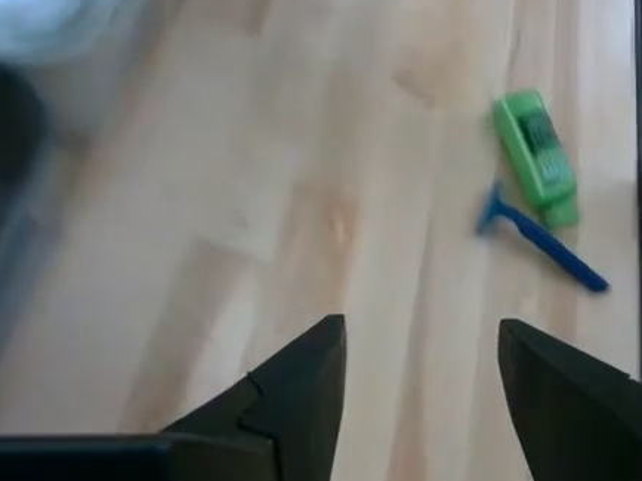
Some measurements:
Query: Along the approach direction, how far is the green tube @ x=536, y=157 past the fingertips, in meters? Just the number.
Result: 0.233
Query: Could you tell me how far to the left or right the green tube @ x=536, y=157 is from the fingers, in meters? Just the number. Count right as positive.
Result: 0.096
